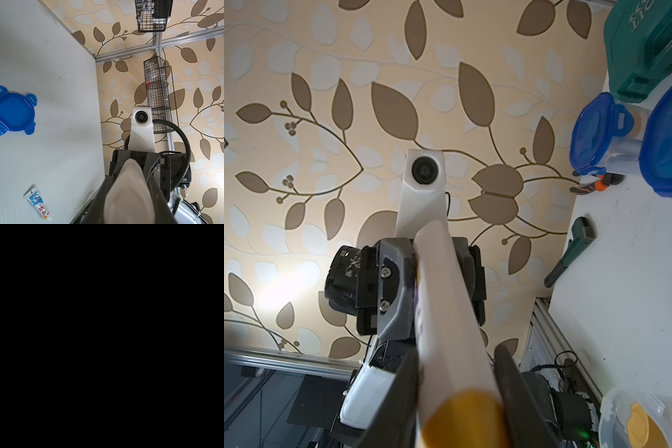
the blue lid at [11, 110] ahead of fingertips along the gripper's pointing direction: 195 mm.
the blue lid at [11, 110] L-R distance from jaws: 272 mm to the left.
